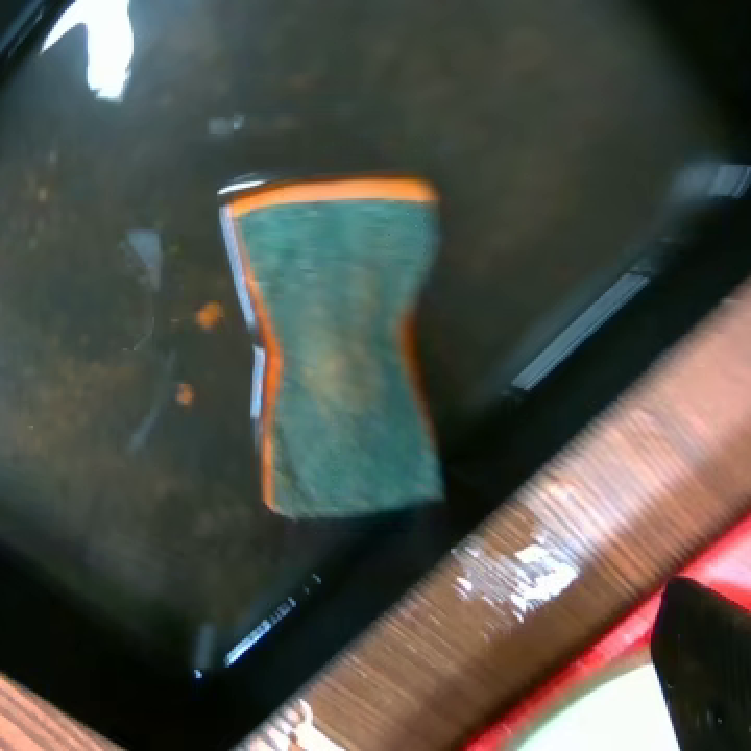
### How far are you from the sponge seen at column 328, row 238? Measure from the fingertips.
104 millimetres

